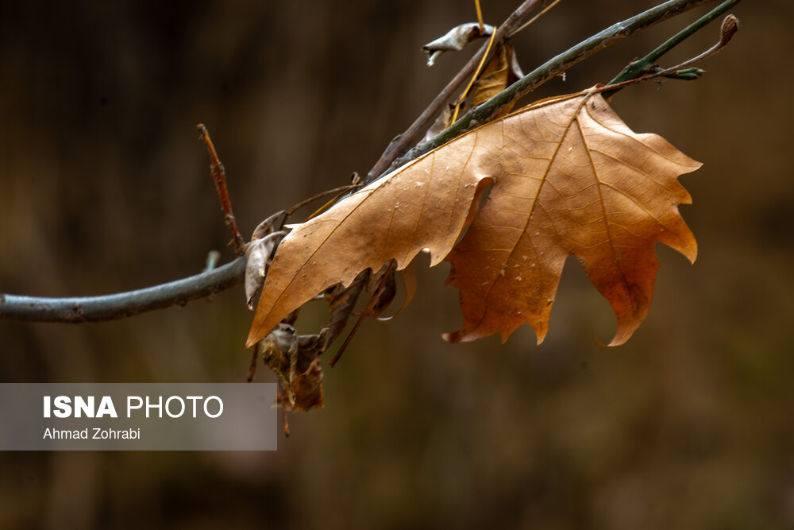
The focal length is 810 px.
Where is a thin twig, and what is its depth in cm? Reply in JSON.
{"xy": [683, 67], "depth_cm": 27.1}
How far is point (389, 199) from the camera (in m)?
0.279
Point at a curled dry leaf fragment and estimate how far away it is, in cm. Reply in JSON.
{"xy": [282, 357], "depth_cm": 30.3}
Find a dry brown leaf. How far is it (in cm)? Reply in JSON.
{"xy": [518, 223], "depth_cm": 27.7}
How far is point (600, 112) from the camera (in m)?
0.280
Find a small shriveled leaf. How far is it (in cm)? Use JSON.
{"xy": [456, 40], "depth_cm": 31.6}
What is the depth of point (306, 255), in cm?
27.5
